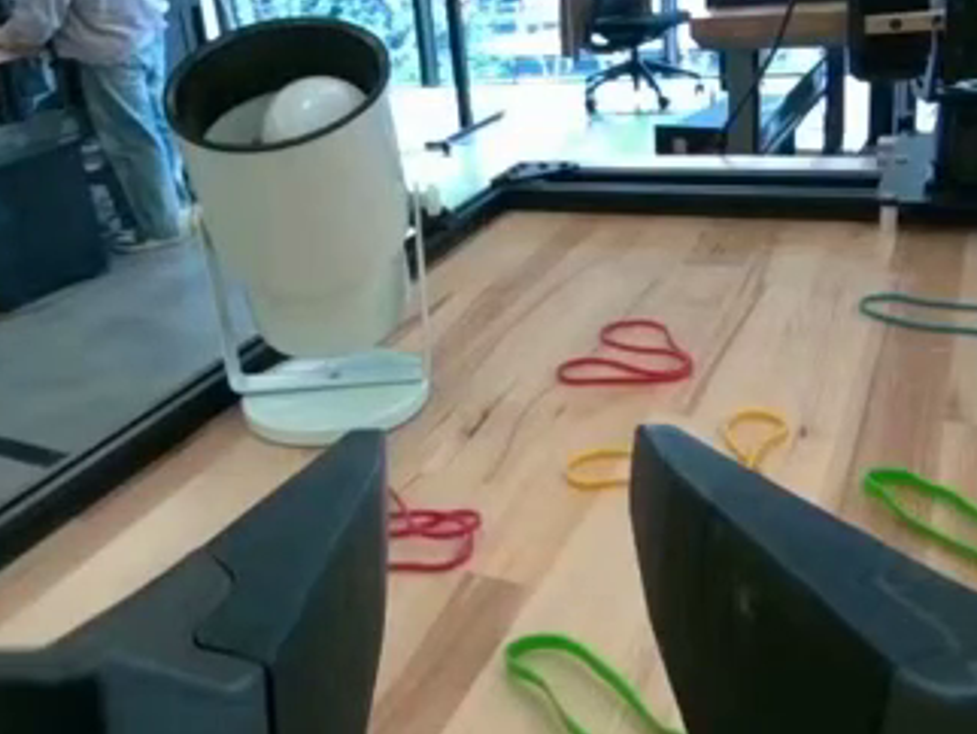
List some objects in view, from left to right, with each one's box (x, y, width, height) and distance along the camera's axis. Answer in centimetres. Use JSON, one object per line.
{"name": "white desk lamp", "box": [167, 18, 264, 428], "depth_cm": 45.8}
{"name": "red rubber band", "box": [388, 491, 94, 82], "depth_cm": 42.3}
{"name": "red rubber band", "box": [555, 318, 140, 67], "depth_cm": 54.3}

